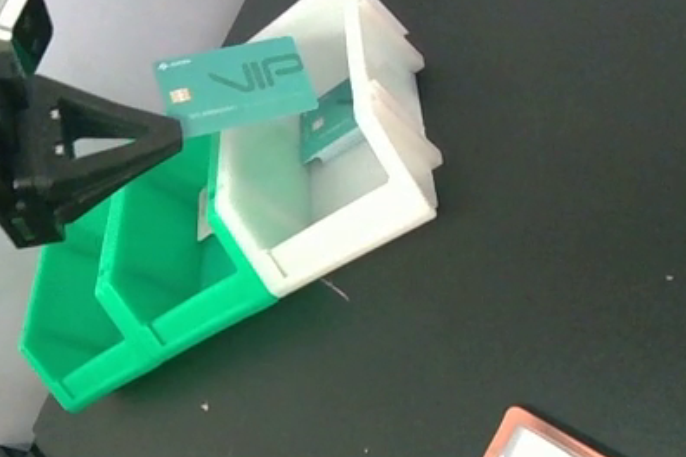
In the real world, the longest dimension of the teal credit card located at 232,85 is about 8 cm.
